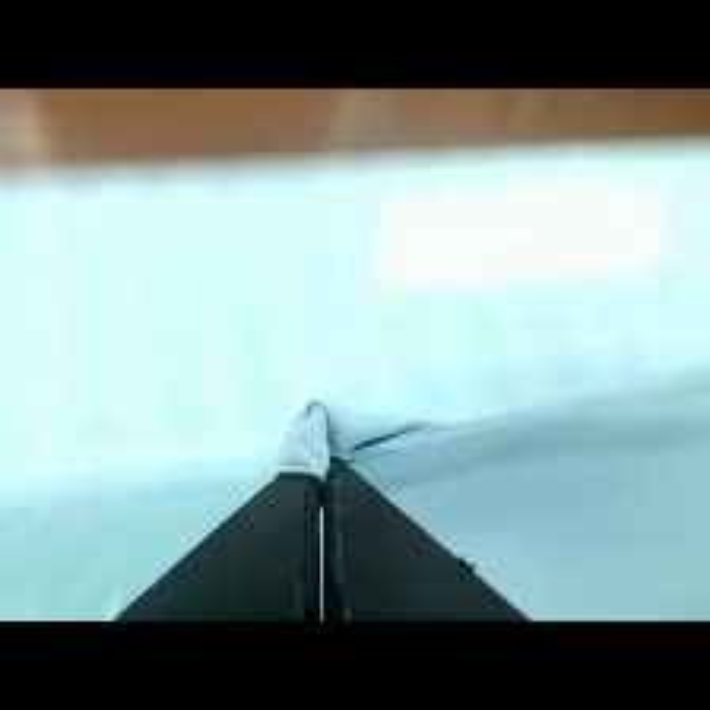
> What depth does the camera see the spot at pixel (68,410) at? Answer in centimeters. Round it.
Depth: 63 cm.
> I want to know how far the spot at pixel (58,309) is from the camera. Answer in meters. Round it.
0.67 m or so.
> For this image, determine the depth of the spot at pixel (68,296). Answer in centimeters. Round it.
68 cm or so.
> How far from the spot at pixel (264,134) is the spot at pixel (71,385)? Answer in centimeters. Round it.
It's about 32 cm.
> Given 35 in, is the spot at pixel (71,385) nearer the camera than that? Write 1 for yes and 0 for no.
1
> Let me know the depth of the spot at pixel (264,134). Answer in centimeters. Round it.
Roughly 77 cm from the viewpoint.
